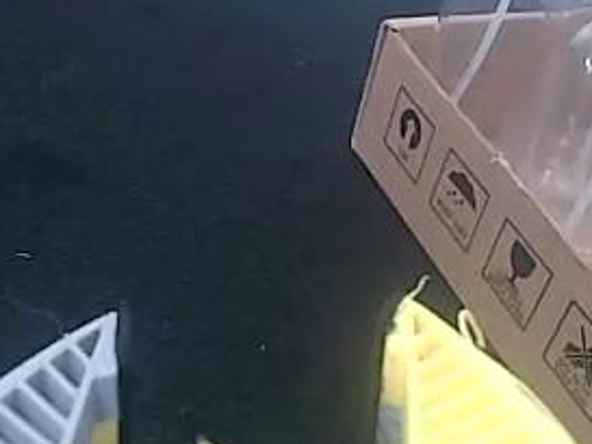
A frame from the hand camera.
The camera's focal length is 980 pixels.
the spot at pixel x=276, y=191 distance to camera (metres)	0.33
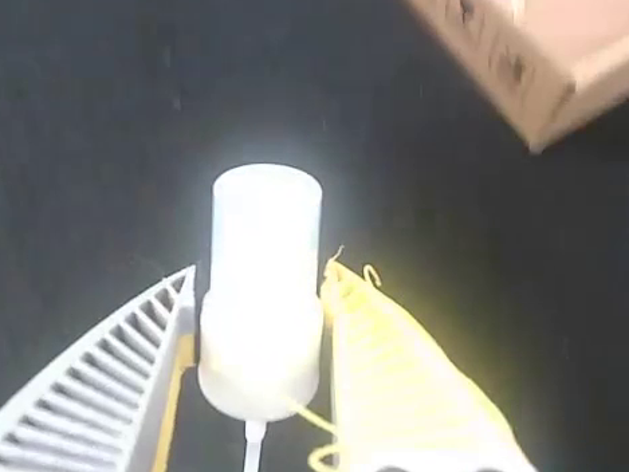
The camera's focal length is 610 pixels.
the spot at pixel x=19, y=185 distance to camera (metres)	0.29
